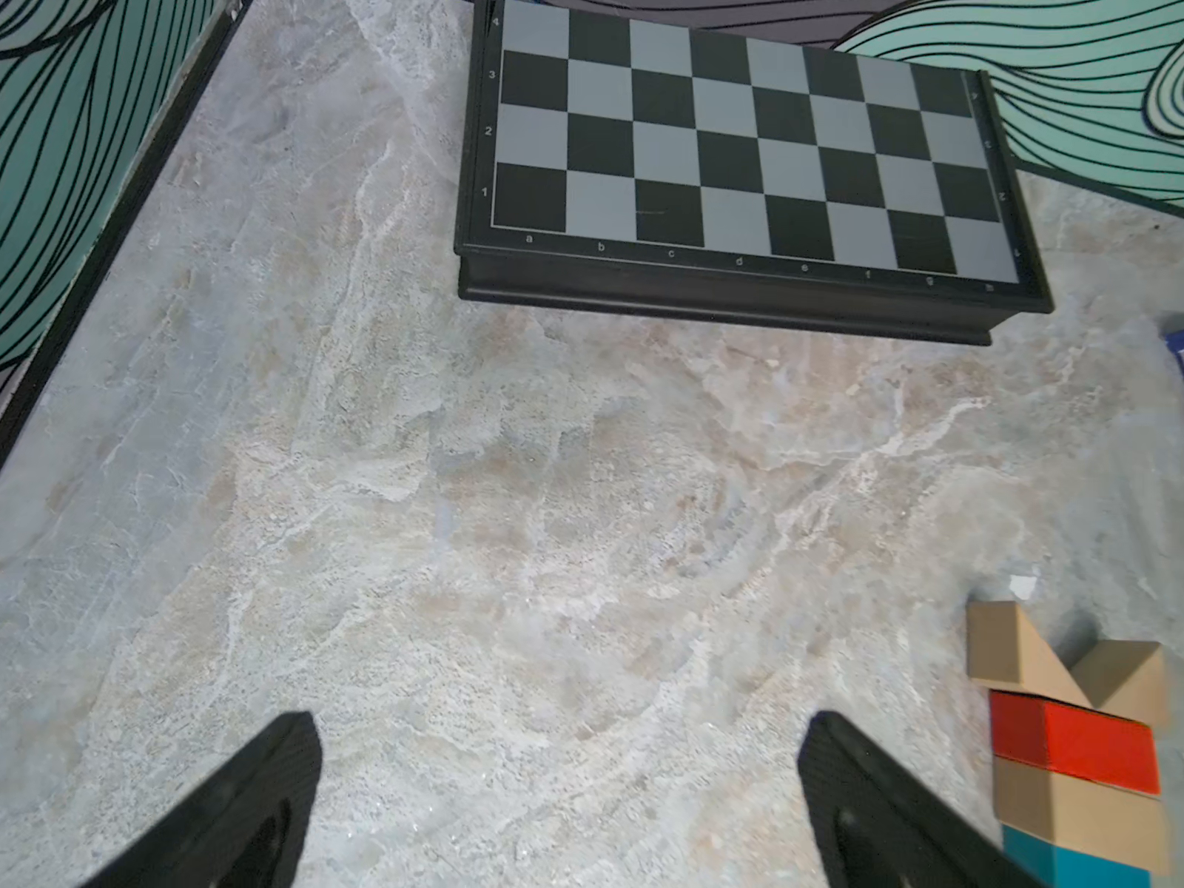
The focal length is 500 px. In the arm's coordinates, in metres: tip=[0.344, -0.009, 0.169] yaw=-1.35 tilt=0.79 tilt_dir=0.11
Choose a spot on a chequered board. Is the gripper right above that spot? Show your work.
Chequered board: at (709, 140)
Going straight down, the gripper lands at: (520, 667)
Error right in the image: about 0.108 m
Error up in the image: about 0.282 m
Image right, in the arm's axes = (cos(yaw), sin(yaw)) = (cos(-1.35), sin(-1.35)) = (0.219, -0.976)
Image up, in the arm's axes = (-sin(yaw), cos(yaw)) = (0.976, 0.219)
Move = error right * image right + error up * image up = 0.108 * (0.219, -0.976) + 0.282 * (0.976, 0.219) = (0.299, -0.044) m
Target = tip + move = (0.344, -0.009) + (0.299, -0.044) = (0.643, -0.053) m
Length of the move = sqrt(0.299^2 + (-0.044)^2) = 0.302 m
Lined up (within 0.02 m)? 0.302 >= 0.02, so no
